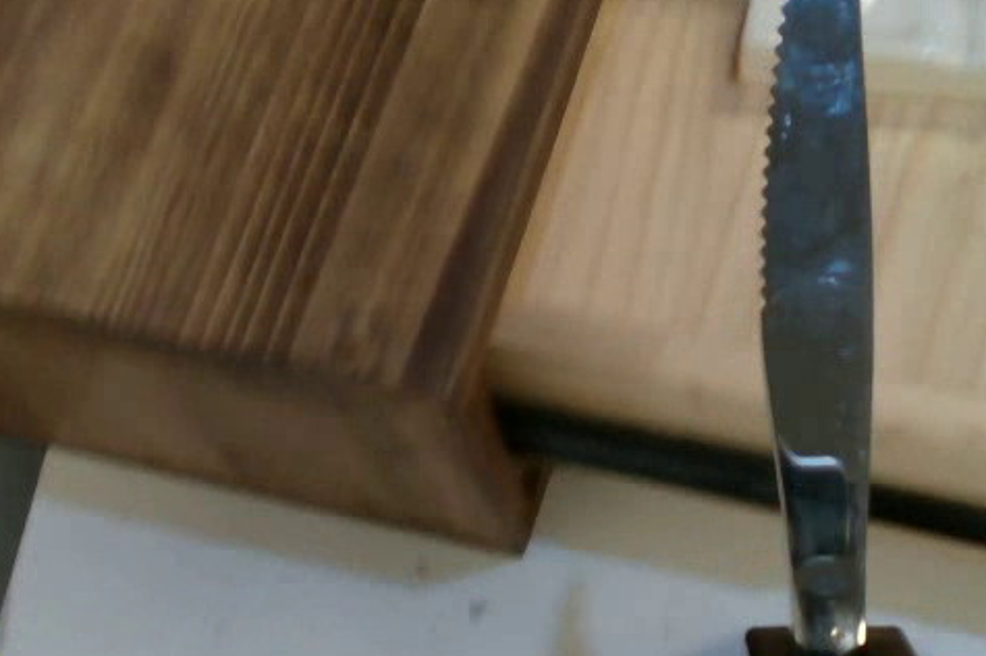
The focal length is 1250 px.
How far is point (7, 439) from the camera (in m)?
0.51
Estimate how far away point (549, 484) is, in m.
0.48
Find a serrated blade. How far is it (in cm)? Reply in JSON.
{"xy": [816, 192], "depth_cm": 15.8}
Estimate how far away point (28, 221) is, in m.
0.38
